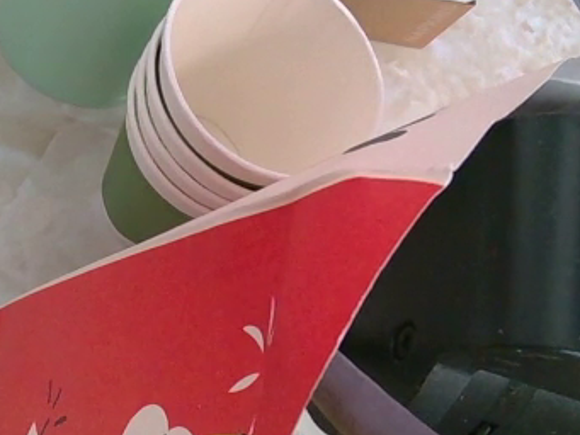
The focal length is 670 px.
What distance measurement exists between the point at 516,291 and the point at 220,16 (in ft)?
0.66

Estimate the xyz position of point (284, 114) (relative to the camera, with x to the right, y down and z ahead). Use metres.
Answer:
(-0.003, -0.045, 0.298)

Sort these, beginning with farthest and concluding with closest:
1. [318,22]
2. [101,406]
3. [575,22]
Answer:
[575,22]
[318,22]
[101,406]

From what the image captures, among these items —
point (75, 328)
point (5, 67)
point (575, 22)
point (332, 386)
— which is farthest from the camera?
point (575, 22)

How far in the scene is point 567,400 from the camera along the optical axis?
0.11m

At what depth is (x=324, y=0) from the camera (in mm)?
262

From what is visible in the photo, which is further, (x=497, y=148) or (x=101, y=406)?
(x=101, y=406)

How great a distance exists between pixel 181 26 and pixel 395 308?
165mm

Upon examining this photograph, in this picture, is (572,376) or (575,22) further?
(575,22)

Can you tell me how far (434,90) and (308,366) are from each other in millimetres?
451

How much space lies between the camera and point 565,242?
0.302 feet

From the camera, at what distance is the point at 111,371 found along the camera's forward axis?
0.14 metres

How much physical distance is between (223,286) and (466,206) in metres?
0.04

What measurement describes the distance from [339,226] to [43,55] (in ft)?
0.94

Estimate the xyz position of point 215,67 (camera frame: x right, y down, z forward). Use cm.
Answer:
(-3.3, -6.6, 29.2)

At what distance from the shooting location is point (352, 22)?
26.2cm

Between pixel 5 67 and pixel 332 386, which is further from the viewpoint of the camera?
pixel 5 67

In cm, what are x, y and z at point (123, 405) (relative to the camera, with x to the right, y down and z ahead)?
(-3.3, 3.7, 12.9)

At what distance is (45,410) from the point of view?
16.4cm

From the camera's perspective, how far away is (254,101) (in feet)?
1.00

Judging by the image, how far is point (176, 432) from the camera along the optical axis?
11.0 centimetres

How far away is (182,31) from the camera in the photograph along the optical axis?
0.818 feet
